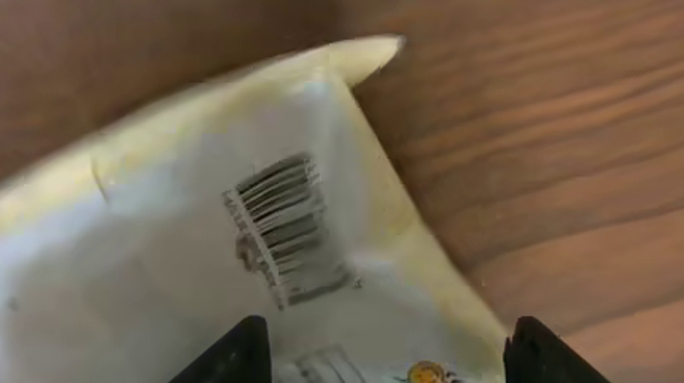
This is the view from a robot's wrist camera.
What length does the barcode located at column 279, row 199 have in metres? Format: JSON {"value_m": 0.033}
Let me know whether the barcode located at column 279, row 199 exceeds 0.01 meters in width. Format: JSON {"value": true}
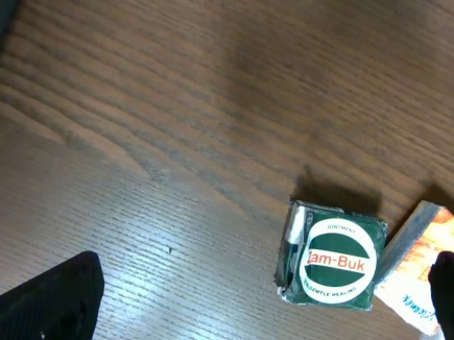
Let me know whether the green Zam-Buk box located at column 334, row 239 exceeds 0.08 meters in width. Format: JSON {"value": false}
